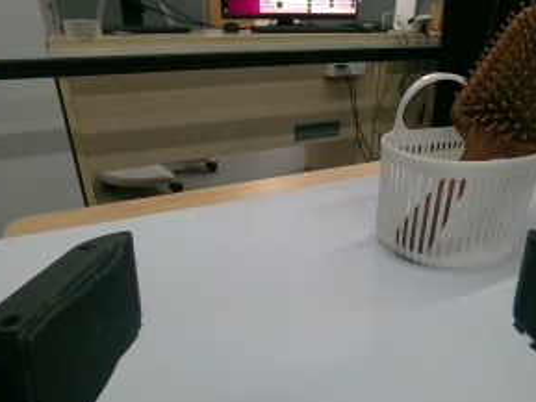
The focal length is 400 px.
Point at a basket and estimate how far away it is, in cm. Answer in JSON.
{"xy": [453, 204], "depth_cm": 29.7}
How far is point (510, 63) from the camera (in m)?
0.316
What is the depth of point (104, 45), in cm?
115.9
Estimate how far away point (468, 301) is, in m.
0.290
